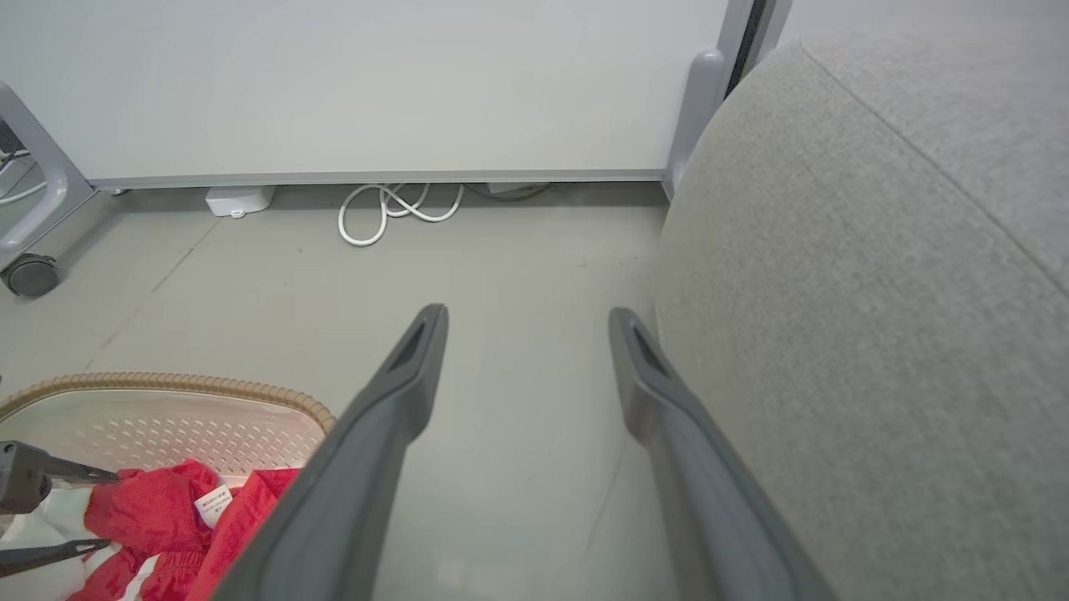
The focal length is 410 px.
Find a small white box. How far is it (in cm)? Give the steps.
Pixel: (238, 200)
Edge pixels: (206, 203), (271, 201)
Size in the image = sqrt((271 - 206)^2 + (203 - 201)^2) = 65 px
Actual size: about 10.1 cm
Distance = focal length * actual size / size in the image = 410 * 10.1 / 65 = 63.7 cm
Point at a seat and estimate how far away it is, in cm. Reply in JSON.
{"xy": [835, 293], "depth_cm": 14.7}
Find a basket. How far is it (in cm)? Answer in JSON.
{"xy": [168, 392], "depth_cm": 28.9}
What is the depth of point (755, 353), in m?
0.187
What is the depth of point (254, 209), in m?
0.683
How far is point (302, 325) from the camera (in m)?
0.521
